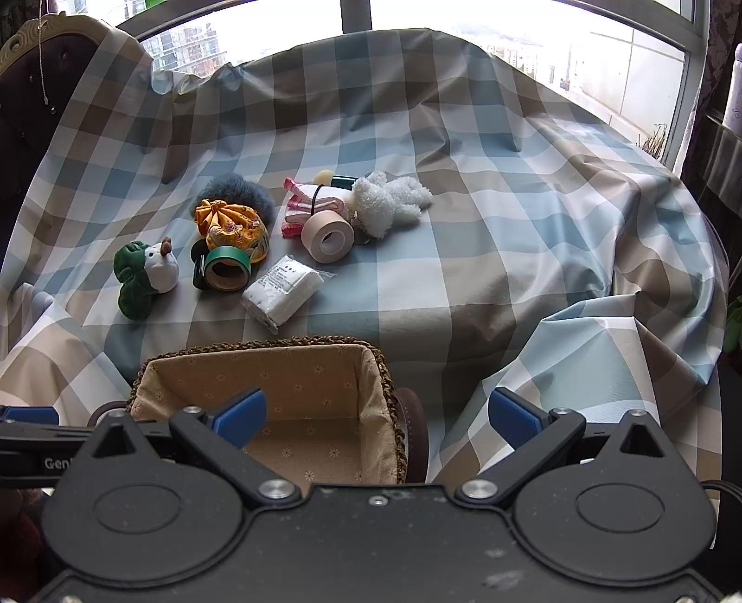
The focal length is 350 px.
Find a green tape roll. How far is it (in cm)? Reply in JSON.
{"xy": [227, 265], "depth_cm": 32.1}
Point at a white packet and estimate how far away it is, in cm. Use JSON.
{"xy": [290, 283], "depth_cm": 29.3}
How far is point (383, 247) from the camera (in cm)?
36.0
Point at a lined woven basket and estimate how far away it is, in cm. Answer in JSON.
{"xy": [330, 428], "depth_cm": 31.8}
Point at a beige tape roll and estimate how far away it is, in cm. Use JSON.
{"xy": [325, 233], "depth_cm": 32.2}
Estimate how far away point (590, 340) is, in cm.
20.3
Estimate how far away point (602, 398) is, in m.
0.157
